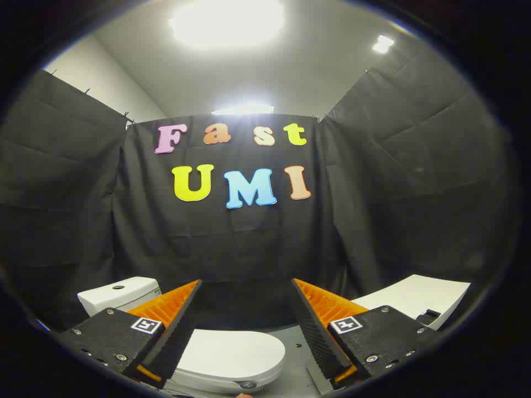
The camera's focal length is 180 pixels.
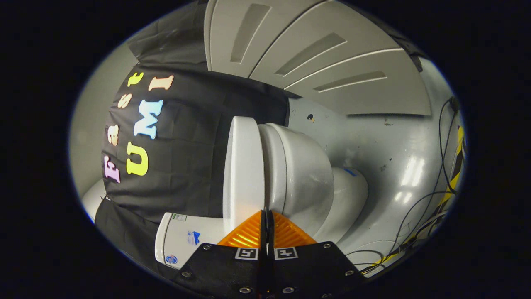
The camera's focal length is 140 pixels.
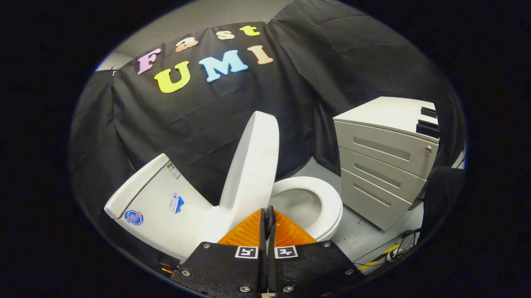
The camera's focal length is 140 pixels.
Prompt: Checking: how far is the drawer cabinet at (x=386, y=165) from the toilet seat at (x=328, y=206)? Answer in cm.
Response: 22.3 cm

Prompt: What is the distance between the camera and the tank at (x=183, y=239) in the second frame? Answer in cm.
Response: 28.6 cm, roughly.

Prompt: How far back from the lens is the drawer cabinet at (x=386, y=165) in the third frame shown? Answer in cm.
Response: 28.5 cm.

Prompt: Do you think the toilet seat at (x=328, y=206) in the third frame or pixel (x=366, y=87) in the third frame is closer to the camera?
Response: That's the toilet seat at (x=328, y=206) in the third frame.

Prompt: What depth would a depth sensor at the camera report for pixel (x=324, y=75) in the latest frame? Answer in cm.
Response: About 80.9 cm from the camera.

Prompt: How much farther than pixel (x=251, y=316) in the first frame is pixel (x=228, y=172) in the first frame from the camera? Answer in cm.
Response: The gap is 35.6 cm.

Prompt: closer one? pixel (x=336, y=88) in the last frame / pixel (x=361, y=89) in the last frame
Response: Pixel (x=361, y=89) in the last frame, by the look of it.

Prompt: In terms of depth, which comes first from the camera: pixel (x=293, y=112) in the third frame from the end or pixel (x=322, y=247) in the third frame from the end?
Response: Pixel (x=322, y=247) in the third frame from the end, by the look of it.

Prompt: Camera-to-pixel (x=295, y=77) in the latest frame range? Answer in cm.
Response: I'd estimate 101.3 cm.

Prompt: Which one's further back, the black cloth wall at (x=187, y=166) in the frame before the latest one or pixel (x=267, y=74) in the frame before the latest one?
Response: The black cloth wall at (x=187, y=166) in the frame before the latest one is further.

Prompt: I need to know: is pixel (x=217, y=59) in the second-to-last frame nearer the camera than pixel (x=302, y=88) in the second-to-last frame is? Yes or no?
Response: Yes.

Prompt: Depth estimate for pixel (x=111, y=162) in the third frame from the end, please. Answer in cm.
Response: Roughly 108.4 cm from the viewpoint.

